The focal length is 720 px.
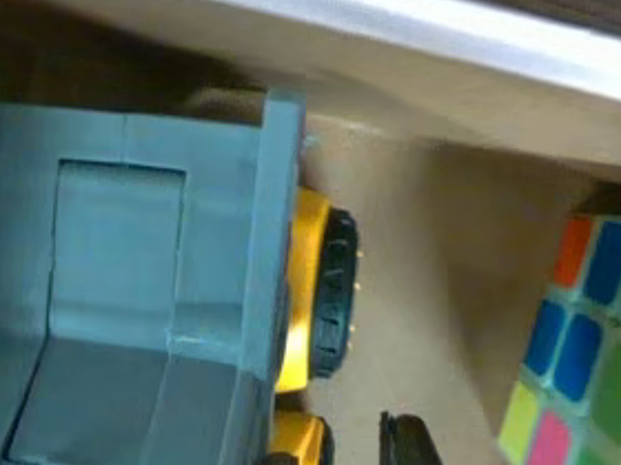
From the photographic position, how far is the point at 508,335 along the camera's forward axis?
165 millimetres

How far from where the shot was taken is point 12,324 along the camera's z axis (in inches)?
4.26

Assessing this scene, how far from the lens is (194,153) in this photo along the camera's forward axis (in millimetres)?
103

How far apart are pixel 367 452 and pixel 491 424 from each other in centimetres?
2.9

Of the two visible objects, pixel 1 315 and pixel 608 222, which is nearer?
pixel 1 315

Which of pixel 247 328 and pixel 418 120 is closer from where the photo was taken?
pixel 247 328

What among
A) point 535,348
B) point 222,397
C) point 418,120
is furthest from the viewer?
point 535,348

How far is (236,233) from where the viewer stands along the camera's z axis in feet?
0.339

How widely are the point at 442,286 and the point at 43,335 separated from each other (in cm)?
9.0

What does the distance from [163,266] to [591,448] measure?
0.078 metres

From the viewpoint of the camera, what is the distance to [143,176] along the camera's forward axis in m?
0.104

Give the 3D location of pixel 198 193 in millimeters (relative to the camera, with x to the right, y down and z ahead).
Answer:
(-16, -6, 104)

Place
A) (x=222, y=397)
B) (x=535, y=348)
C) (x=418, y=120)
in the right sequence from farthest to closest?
1. (x=535, y=348)
2. (x=418, y=120)
3. (x=222, y=397)

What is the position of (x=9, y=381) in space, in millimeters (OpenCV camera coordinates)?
(-44, 22, 103)

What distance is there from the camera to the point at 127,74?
16.0 centimetres

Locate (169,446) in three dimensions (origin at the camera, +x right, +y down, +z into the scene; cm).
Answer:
(-1.9, 2.9, 9.7)

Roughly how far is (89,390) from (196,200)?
0.031m

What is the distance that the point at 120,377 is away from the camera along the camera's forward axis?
10.4cm

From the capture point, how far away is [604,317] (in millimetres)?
130

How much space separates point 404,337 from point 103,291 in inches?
3.13

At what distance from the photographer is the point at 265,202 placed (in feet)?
0.330

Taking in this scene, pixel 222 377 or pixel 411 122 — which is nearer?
pixel 222 377

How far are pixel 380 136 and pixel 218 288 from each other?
2.75 inches
